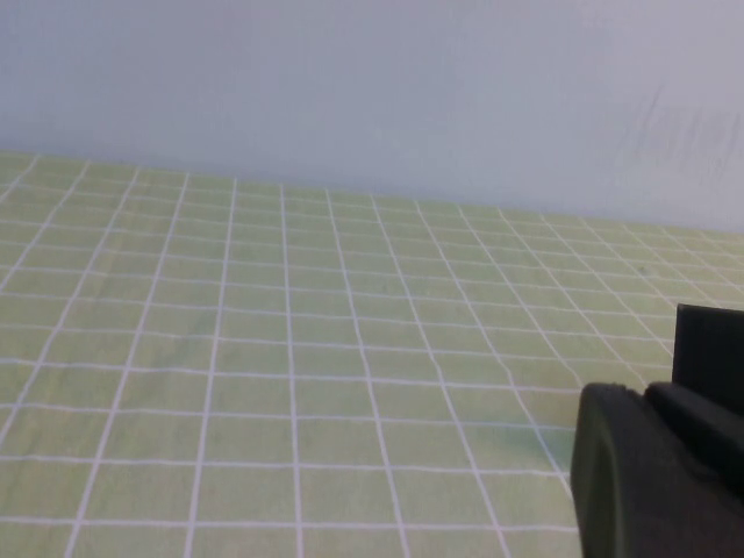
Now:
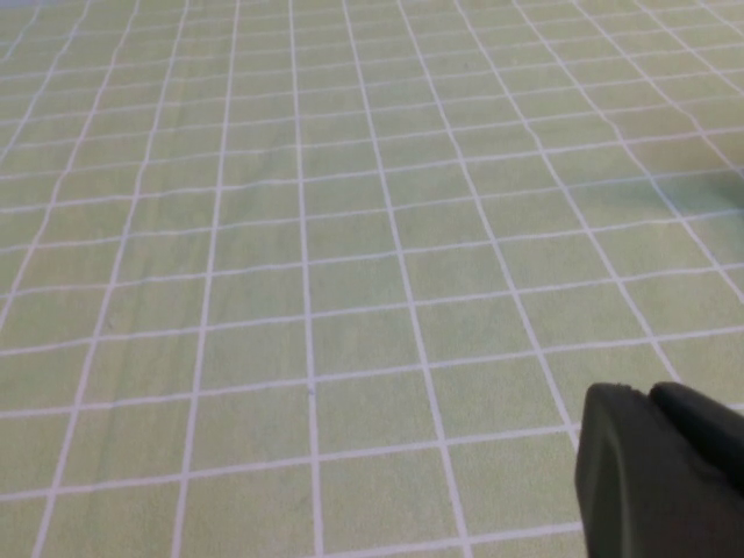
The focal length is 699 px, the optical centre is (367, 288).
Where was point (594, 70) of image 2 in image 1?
[496, 314]
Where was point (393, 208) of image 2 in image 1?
[297, 417]
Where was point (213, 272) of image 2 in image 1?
[101, 459]
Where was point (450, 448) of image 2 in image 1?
out of view
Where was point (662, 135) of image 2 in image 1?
[548, 387]
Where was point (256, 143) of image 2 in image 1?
[174, 328]
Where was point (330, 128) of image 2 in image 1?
[250, 325]
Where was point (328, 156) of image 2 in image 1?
[243, 353]
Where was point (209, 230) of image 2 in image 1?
[107, 412]
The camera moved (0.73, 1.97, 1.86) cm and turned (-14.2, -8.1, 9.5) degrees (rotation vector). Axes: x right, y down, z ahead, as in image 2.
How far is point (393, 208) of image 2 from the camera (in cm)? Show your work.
Match in image 1: (297, 417)
Lens distortion: small
With the camera's turn undone = (297, 417) rotated by (14.2, 8.1, -9.5) degrees = (404, 244)
Disparity in y = 244 - 208 = 36 px
Pixels from centre = 244 - 288 = -44 px
Depth = (focal length * move down - pixels from centre * move ahead) / disparity = (699 * 1.97 - (-44) * 1.86) / 36 = (1377.03 - (-81.84)) / 36 = 1458.87 / 36 = 40.5 cm
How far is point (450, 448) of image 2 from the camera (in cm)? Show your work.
Match in image 1: out of view, so can't triangulate
Depth by eye ≈ 27.4 cm
